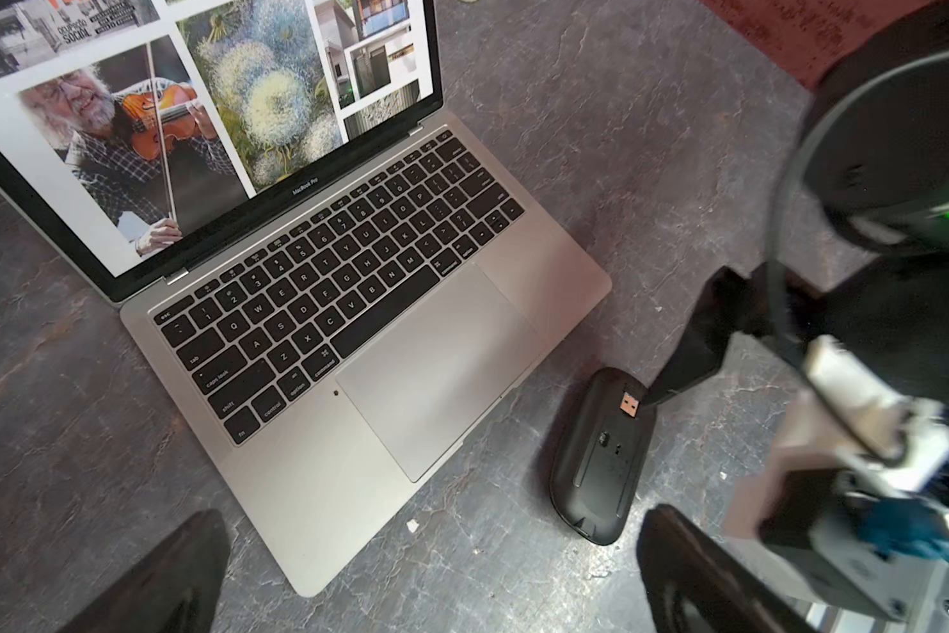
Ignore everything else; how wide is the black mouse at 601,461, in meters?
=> About 0.057 meters.
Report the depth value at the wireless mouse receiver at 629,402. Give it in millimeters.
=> About 308 millimeters.
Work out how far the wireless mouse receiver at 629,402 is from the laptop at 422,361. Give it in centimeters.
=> About 15.0 centimeters.
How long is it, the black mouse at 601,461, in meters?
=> About 0.109 meters.
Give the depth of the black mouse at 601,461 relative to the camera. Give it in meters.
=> About 0.286 meters.
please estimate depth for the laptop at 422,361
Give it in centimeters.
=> About 30.9 centimeters.
